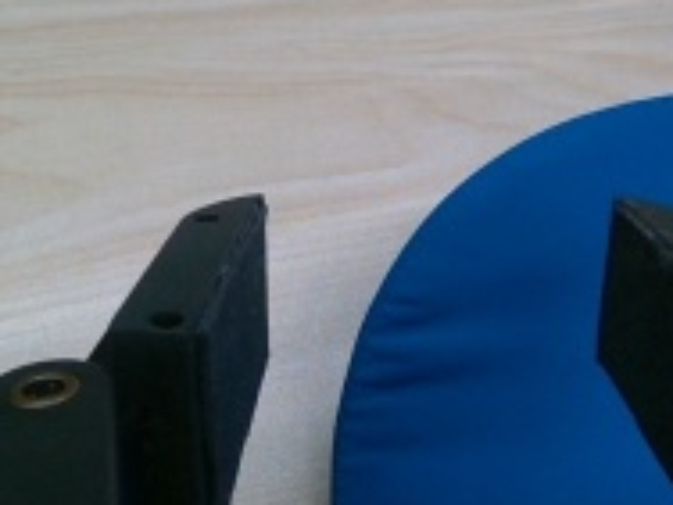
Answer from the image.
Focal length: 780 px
Give me the depth of the spot at pixel (374, 80). Answer in cm.
19.7

Give me the depth of the spot at pixel (84, 377). Answer in cm.
7.3

Give me the depth of the spot at pixel (596, 8). Answer in cm.
22.4

Give me the depth of the spot at pixel (12, 119). Answer in cm.
17.9

Give me the depth of the spot at pixel (420, 363). Answer in cm.
13.1

Give me the depth of the spot at pixel (420, 295). Answer in cm.
12.9

